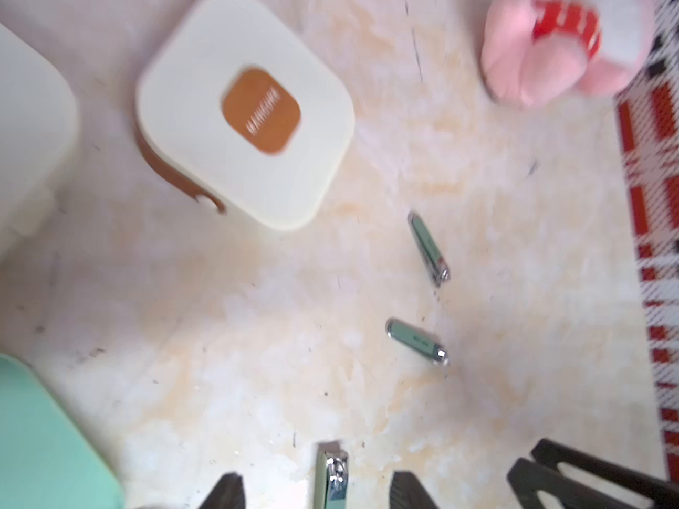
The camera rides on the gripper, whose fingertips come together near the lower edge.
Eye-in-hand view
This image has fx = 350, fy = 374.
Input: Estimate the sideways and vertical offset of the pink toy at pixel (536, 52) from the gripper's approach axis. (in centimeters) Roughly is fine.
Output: right 17 centimeters, up 12 centimeters
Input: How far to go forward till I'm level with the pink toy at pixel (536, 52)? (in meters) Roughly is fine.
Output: 0.26 meters
